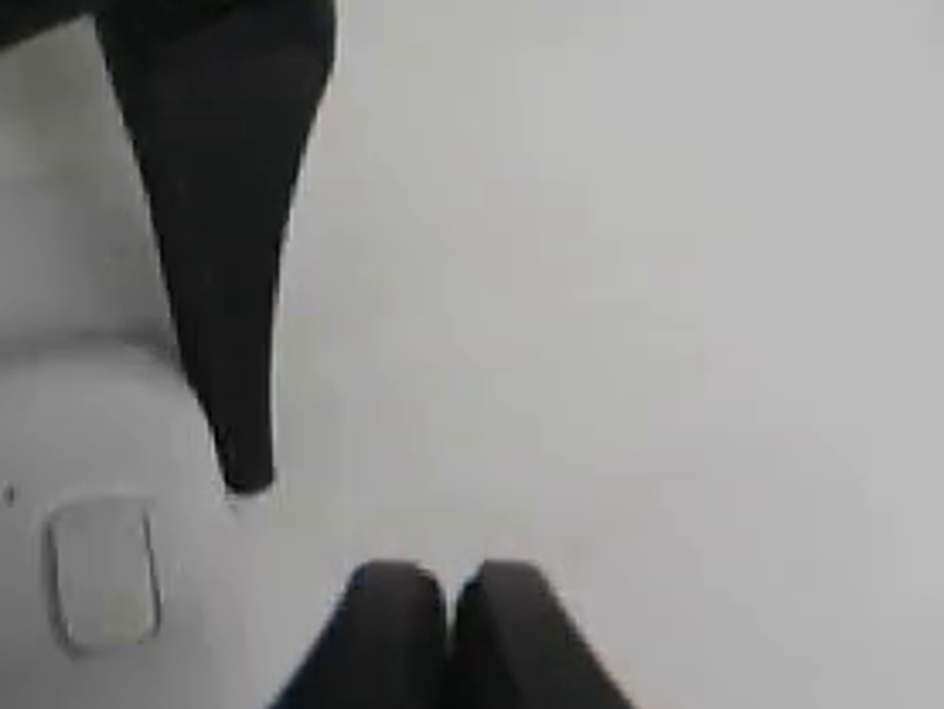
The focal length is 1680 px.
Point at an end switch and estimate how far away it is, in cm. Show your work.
Position in the image: (107, 570)
Edges: (96, 499), (108, 649)
Size in the image = √((108 − 96)² + (649 − 499)²) = 150 px
True size ≈ 1.9 cm
Distance = focal length × true size / size in the image = 1680 × 1.9 / 150 = 21.3 cm
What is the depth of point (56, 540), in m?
0.21
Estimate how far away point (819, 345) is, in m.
0.26
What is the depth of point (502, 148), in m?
0.28
